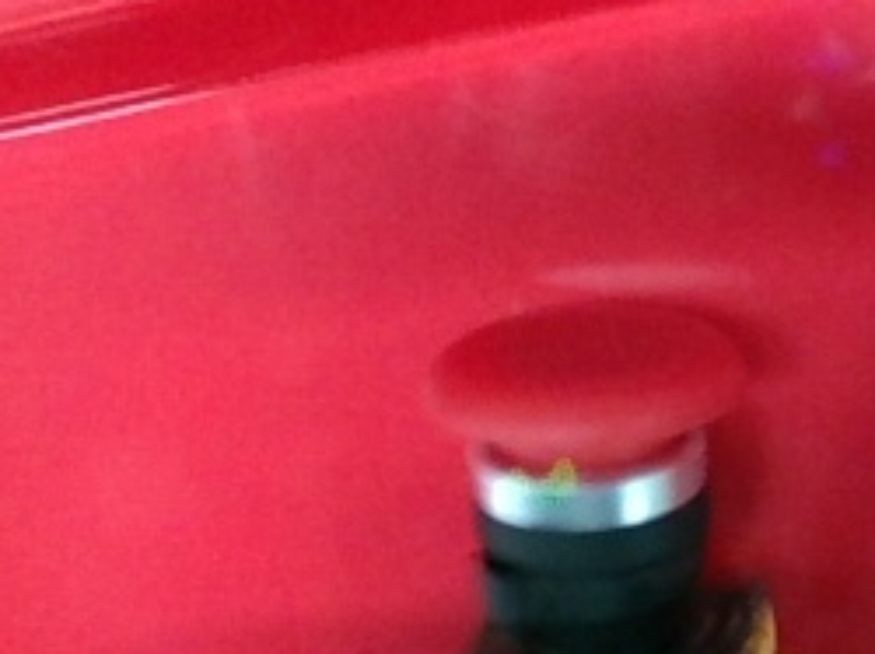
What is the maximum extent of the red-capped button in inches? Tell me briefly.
It's about 1.5 inches long.
